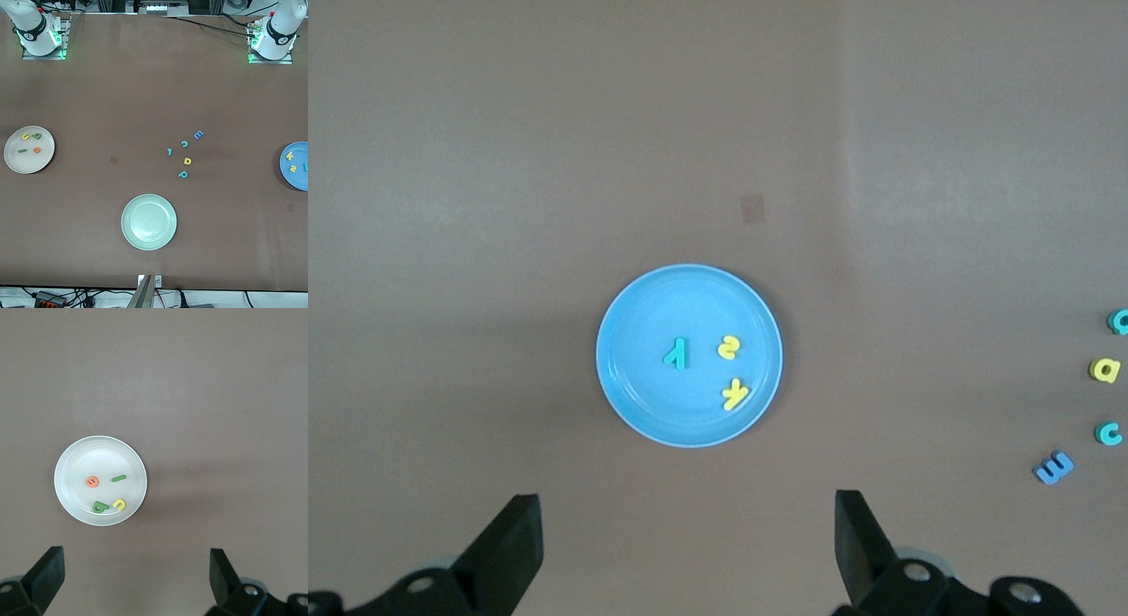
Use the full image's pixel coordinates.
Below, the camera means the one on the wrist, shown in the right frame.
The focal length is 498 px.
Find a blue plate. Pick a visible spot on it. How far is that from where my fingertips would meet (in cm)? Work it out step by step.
Where the fingertips would meet: pixel (690, 501), depth ≈ 16.4 cm
Blue plate: pixel (634, 399), depth ≈ 54.9 cm
Forward = object depth - fingertip depth = 54.9 - 16.4 = 38.5 cm
Right of the fingertips ≈ -8.6 cm
Down from the fingertips ≈ 3.1 cm
Distance = √(forward² + right² + down²) = √(38.5² + (-8.6)² + 3.1²) = 39.6 cm
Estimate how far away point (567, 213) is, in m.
0.54
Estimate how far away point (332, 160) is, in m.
0.54
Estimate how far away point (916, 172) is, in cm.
51.5
